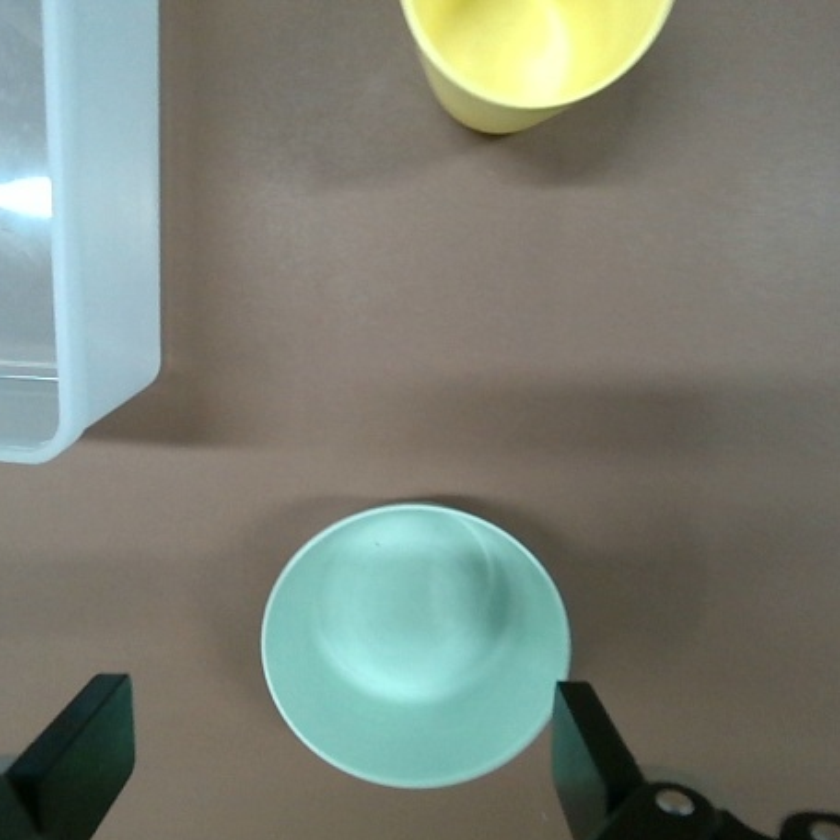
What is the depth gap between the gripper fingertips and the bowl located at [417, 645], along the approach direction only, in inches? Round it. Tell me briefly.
Close to 6 inches.
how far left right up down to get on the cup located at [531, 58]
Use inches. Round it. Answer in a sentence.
Adjust 3 inches to the right and 8 inches up.
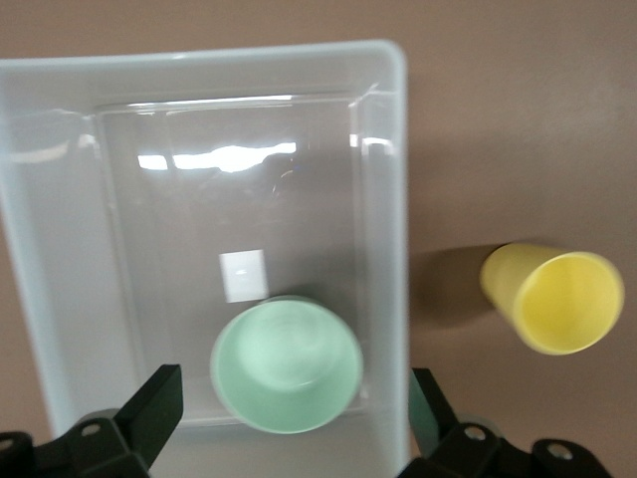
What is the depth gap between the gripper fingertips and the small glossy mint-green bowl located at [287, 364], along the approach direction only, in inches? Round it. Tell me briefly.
Close to 8 inches.
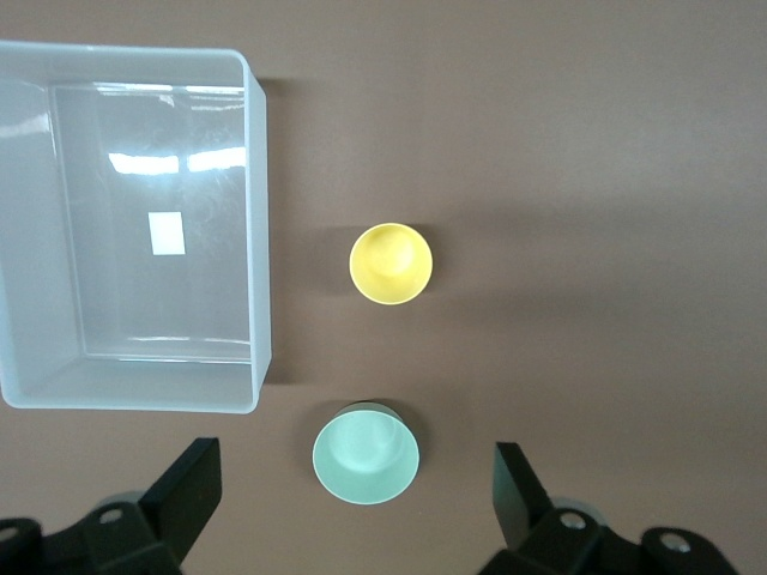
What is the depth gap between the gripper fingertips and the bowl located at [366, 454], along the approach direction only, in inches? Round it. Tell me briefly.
Close to 15 inches.
